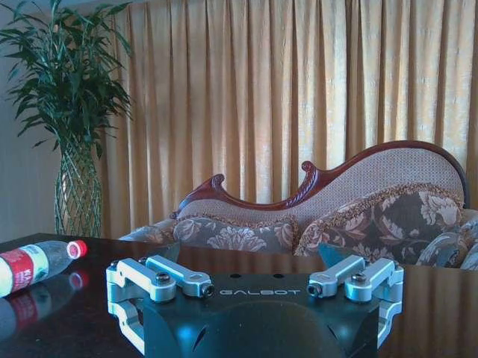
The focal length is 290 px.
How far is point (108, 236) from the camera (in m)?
2.780
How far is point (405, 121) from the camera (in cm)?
205.3
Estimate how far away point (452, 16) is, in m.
1.929
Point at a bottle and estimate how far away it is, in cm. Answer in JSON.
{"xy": [27, 265], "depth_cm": 44.3}
